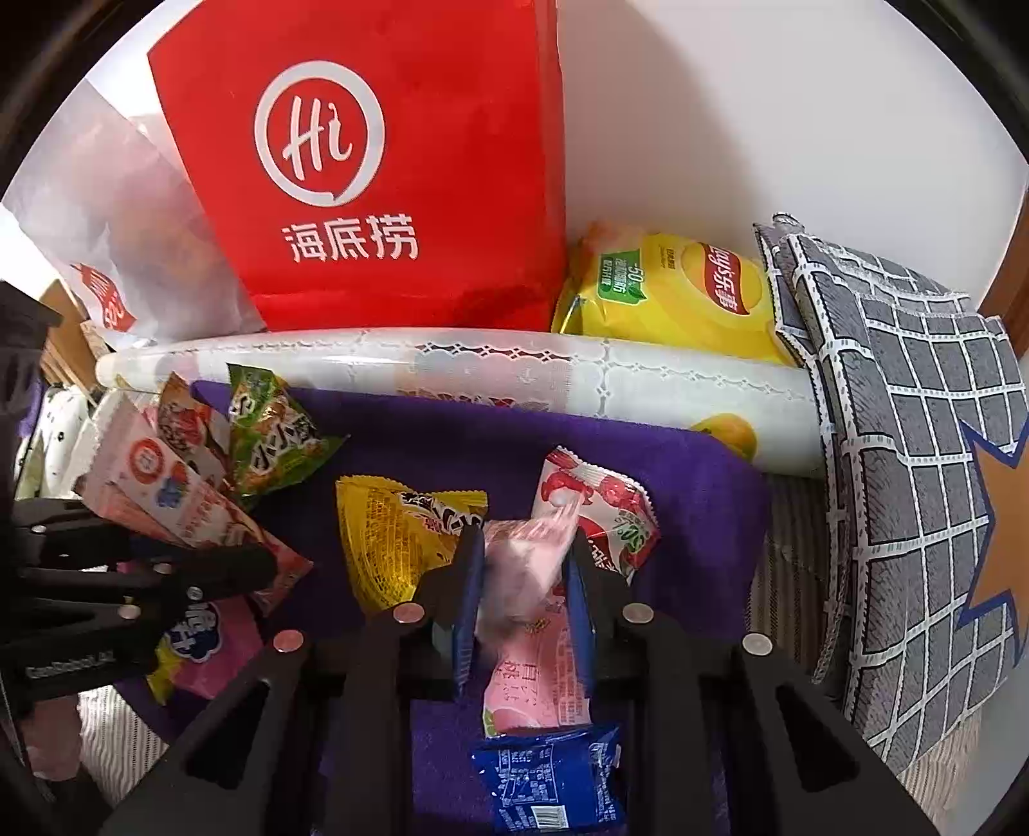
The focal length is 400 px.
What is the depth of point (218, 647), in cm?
11.3
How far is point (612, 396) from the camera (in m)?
0.17
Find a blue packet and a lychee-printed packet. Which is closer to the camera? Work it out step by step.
Blue packet: at (563, 761), depth ~ 9.8 cm
Lychee-printed packet: at (616, 515), depth ~ 15.9 cm
Compare the depths: 9.8 < 15.9
Closer: blue packet
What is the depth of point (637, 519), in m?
0.16
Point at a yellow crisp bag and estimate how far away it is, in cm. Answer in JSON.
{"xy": [637, 285], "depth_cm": 21.1}
